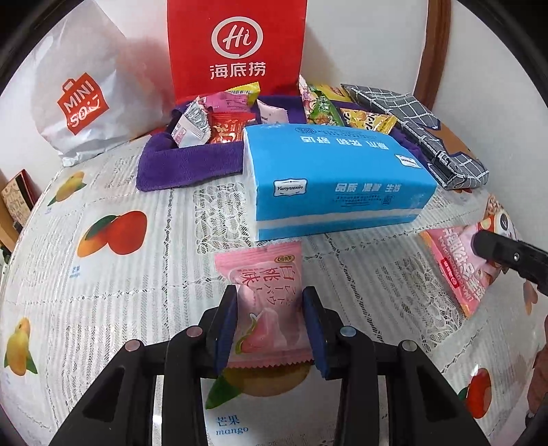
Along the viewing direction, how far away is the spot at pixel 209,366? 61 millimetres
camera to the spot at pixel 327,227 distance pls 154 millimetres
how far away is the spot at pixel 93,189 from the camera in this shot 194 millimetres
